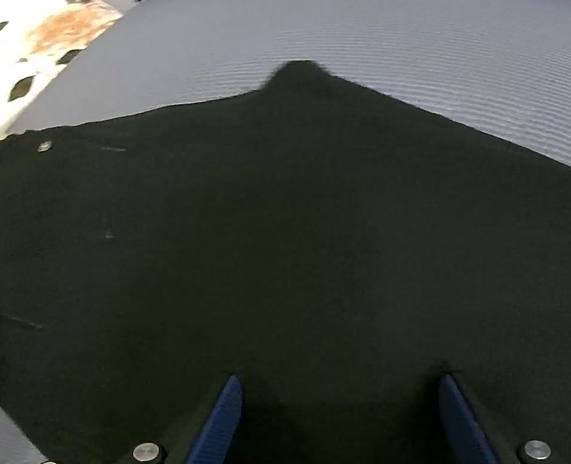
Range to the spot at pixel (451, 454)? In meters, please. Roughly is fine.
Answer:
The depth is 0.10 m.
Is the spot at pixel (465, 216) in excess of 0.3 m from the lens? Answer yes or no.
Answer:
no
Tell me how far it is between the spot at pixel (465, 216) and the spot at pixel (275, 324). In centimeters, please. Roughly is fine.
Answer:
It's about 9 cm.
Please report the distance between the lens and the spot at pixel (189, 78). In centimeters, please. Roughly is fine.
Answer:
About 28 cm from the camera.
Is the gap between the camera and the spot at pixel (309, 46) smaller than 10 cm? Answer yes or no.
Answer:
no
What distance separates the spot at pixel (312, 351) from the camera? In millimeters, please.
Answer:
Estimated at 127 mm.
